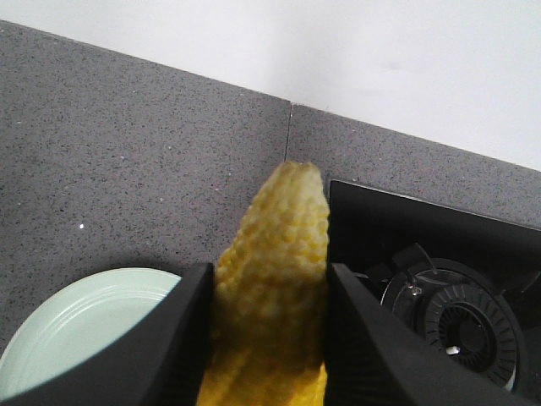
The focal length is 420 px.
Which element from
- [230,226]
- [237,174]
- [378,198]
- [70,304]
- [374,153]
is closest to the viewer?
[70,304]

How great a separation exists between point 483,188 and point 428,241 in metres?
0.14

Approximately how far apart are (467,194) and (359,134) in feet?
0.54

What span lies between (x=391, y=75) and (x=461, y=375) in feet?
1.55

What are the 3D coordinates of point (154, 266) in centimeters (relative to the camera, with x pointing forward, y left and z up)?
(41.3, 11.4, -7.5)

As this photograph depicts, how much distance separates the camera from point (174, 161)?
1.547 ft

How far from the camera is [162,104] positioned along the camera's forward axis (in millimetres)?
500

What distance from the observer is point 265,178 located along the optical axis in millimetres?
494

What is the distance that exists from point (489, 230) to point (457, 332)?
0.568 ft

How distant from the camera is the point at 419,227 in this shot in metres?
0.52

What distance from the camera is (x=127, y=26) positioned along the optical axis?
1.565ft

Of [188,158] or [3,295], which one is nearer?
[3,295]

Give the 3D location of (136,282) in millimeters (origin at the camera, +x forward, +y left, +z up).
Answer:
(383, 122, -84)

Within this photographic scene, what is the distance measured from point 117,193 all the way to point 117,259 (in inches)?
2.80

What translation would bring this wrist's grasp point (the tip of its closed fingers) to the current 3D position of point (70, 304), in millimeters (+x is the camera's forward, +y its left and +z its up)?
(241, 171, -69)

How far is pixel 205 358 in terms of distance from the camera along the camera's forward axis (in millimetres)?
106

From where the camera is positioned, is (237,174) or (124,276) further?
(237,174)

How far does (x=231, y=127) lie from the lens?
0.51 meters

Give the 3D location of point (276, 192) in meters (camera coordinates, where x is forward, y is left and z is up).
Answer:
(0.105, -0.002, -0.001)

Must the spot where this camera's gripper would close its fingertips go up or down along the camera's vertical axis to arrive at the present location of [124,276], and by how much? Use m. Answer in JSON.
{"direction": "down", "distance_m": 0.048}

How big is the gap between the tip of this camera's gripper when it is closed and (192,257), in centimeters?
32.0

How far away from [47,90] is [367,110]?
38.4cm

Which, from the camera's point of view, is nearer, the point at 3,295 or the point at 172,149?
the point at 3,295

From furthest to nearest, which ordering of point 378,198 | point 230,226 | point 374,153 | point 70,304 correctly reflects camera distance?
1. point 374,153
2. point 378,198
3. point 230,226
4. point 70,304

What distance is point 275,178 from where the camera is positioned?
10.9 centimetres

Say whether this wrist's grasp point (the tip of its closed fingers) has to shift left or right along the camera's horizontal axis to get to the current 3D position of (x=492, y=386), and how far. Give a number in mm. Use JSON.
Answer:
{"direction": "right", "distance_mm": 34}

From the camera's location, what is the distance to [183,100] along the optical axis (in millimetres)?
510
